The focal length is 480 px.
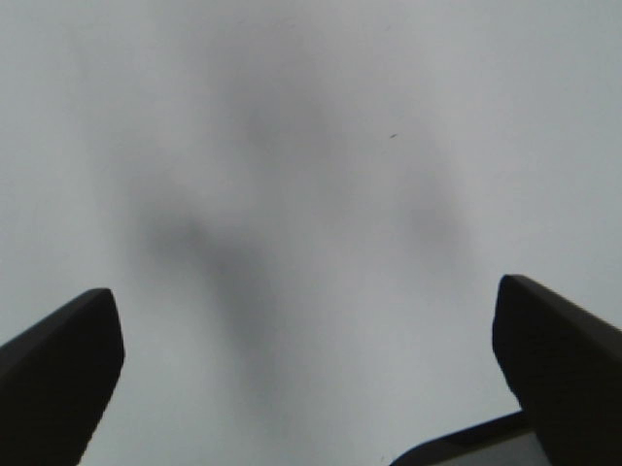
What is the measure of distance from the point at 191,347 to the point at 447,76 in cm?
18.2

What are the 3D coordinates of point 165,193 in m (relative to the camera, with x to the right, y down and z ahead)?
(-0.067, -0.008, 0.224)

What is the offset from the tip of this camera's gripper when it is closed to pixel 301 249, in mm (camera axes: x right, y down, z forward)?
(-3, -13, 114)

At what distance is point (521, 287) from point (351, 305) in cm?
13.6

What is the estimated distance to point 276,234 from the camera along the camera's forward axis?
0.23 metres

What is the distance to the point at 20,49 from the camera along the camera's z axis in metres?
0.21

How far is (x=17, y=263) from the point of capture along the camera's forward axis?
0.712 feet

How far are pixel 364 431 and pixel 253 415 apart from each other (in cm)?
5.8

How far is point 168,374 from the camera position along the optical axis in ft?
0.75

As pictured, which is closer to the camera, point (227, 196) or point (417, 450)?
point (227, 196)

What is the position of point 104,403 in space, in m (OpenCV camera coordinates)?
(-0.048, 0.045, 0.113)

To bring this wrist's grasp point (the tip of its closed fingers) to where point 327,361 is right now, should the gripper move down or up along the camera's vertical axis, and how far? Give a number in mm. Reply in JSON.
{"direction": "down", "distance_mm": 43}

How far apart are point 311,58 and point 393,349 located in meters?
0.15

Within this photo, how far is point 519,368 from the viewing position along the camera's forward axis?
0.365 ft

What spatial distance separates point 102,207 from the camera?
221 millimetres

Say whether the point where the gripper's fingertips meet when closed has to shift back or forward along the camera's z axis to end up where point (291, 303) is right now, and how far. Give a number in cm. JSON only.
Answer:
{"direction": "forward", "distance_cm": 11.5}

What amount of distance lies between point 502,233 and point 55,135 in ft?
0.72

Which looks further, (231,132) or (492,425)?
(492,425)

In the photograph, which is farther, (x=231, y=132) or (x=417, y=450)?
(x=417, y=450)

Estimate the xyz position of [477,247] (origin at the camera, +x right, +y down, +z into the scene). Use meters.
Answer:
(0.087, 0.018, 0.248)

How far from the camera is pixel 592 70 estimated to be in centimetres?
25.0

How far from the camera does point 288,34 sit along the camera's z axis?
22.7 cm

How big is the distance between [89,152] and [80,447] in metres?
0.15

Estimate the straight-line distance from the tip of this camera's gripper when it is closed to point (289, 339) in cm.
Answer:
12.1

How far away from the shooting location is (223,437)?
9.26 inches
